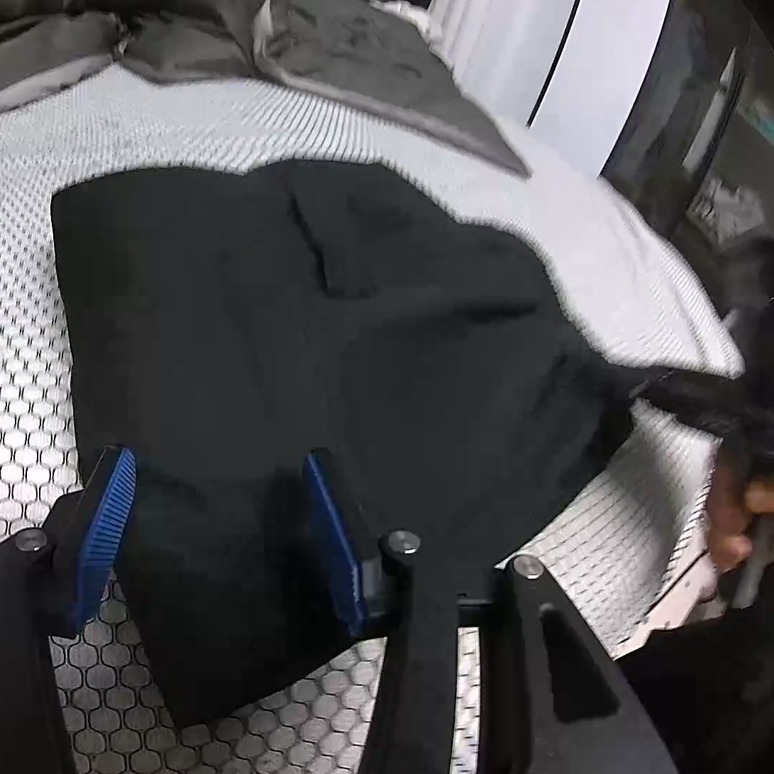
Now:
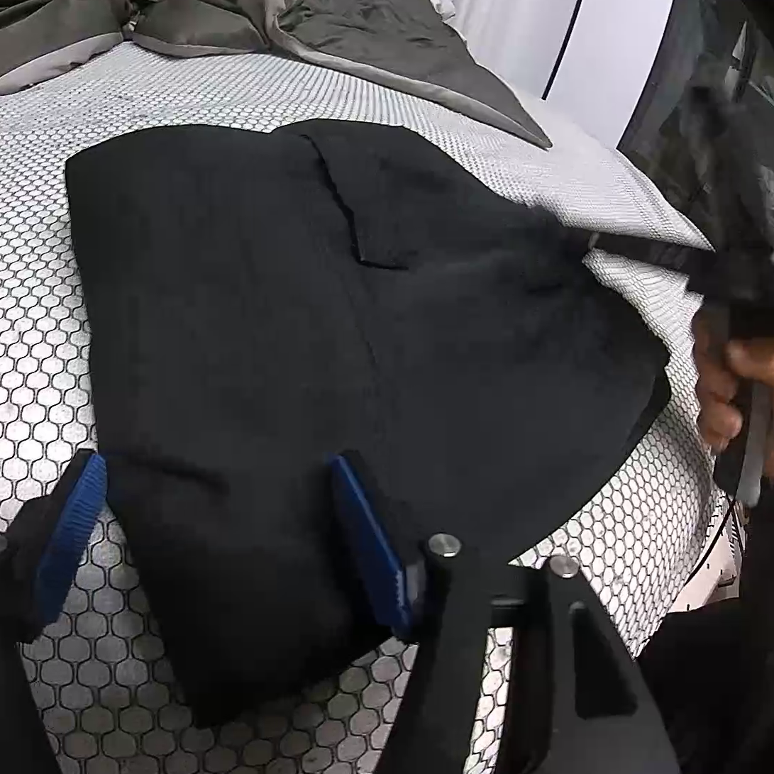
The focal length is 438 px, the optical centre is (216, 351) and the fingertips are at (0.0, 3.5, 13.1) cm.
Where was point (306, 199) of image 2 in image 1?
[278, 235]
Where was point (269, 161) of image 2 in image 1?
[246, 199]
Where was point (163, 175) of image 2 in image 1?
[144, 210]
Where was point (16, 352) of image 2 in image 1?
[0, 379]
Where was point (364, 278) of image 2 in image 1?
[330, 307]
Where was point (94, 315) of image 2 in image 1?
[75, 344]
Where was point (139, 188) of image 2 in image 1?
[121, 222]
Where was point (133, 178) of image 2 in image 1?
[116, 213]
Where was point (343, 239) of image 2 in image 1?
[311, 273]
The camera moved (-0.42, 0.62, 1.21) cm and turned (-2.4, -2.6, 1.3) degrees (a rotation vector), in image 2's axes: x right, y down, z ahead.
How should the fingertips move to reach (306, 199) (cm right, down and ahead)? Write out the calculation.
In image 1: (278, 235)
Lens distortion: too large to triangulate
Depth by eye ≈ 19.0 cm
Right of the camera ≈ 4.2 cm
Down from the camera ≈ -7.0 cm
From the fingertips = (right, down, depth) − fingertips = (4.2, -7.0, 19.0) − (0.0, 3.5, 13.1) = (4.2, -10.5, 5.9) cm
If I closed now, would that point be between the fingertips? no
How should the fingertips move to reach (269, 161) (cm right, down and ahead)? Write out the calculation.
In image 1: (246, 199)
Lens distortion: too large to triangulate
Depth by eye ≈ 19.7 cm
Right of the camera ≈ 2.6 cm
Down from the camera ≈ -9.2 cm
From the fingertips = (right, down, depth) − fingertips = (2.6, -9.2, 19.7) − (0.0, 3.5, 13.1) = (2.6, -12.7, 6.6) cm
If I closed now, would that point be between the fingertips? no
